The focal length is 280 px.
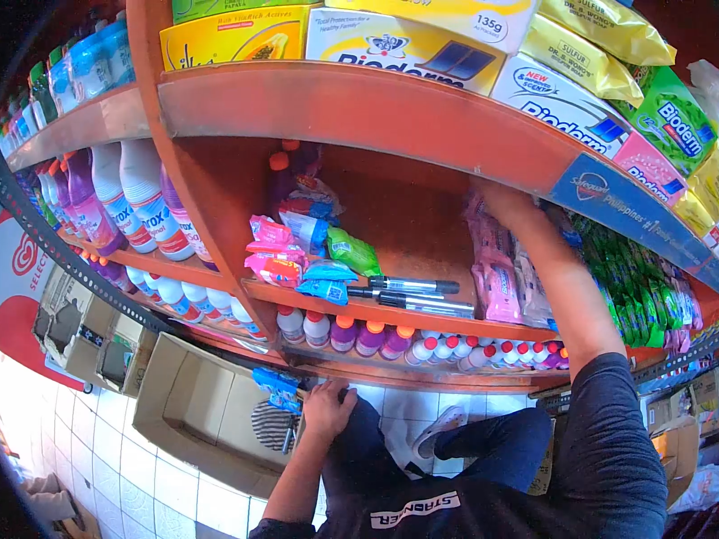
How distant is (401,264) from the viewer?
436 mm

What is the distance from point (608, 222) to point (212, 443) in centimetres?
110.5

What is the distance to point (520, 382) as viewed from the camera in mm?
873

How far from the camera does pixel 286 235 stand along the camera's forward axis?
0.312 m

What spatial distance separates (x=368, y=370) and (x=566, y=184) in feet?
2.794

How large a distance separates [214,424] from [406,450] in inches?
26.28

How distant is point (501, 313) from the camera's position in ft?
1.129

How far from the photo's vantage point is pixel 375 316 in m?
0.474

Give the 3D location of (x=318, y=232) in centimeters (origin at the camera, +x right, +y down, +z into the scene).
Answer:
(-5.0, -4.4, 33.0)

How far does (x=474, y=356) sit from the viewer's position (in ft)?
1.802

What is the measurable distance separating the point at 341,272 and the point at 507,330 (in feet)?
0.822

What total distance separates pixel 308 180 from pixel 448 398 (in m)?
0.879

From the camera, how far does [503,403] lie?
2.901ft

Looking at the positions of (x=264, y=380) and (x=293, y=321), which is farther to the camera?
(x=264, y=380)

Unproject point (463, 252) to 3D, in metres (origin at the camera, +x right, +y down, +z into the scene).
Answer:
(0.173, -0.029, 0.437)

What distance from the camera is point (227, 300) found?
0.478 metres

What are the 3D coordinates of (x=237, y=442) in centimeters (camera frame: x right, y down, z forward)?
(-42.2, 56.8, 72.0)

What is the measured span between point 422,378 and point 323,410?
1.788ft

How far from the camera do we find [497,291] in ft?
1.174
